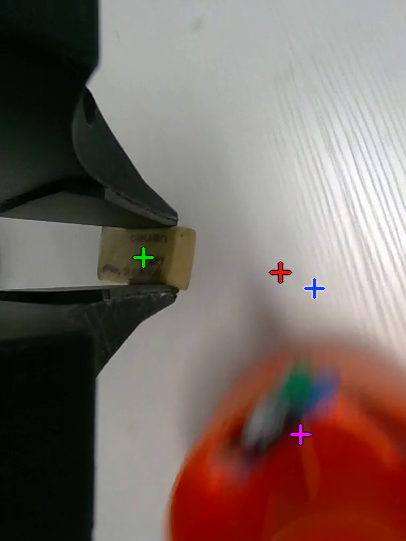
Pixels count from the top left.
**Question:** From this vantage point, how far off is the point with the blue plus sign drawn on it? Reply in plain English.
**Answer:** Maybe 25.5 centimeters.

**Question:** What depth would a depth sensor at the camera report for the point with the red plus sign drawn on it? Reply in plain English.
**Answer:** It's about 25.9 centimeters away.

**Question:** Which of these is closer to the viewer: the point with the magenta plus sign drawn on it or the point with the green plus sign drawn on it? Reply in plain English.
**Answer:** The point with the green plus sign drawn on it, it seems.

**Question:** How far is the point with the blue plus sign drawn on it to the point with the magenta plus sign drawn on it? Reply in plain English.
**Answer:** Close to 10.3 centimeters.

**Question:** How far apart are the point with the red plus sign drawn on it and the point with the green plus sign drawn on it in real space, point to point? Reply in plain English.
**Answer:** The distance is about 13.5 centimeters.

